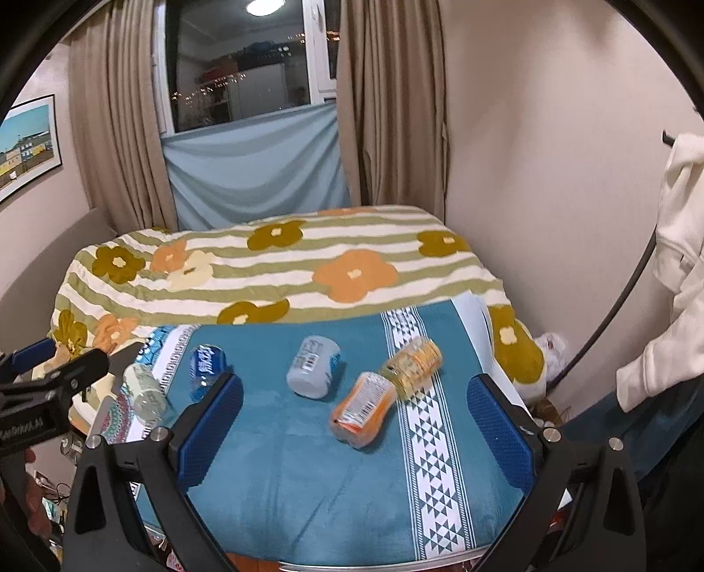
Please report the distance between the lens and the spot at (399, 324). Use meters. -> about 0.483 m
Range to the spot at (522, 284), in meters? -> about 0.870 m
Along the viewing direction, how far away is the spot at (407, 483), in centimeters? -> about 27.1 cm
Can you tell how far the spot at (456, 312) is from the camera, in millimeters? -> about 495 mm
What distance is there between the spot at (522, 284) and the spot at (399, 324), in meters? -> about 0.681 m
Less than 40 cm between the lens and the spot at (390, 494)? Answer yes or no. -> yes
